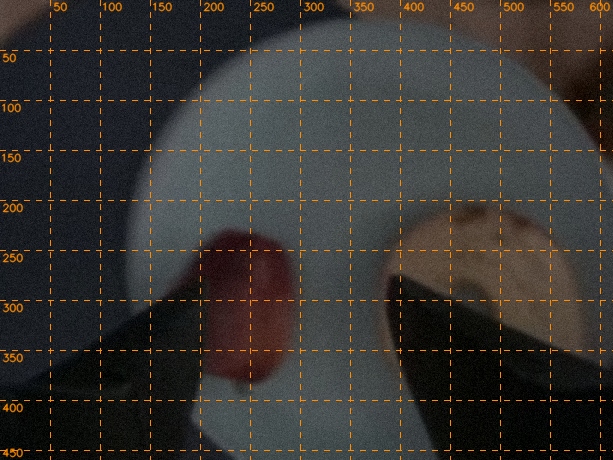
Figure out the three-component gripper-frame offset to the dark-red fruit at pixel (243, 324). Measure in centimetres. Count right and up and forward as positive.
[-2.2, -5.3, 6.8]
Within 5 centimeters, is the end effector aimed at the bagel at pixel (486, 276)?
Nope
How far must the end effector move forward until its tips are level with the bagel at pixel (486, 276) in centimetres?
9.4
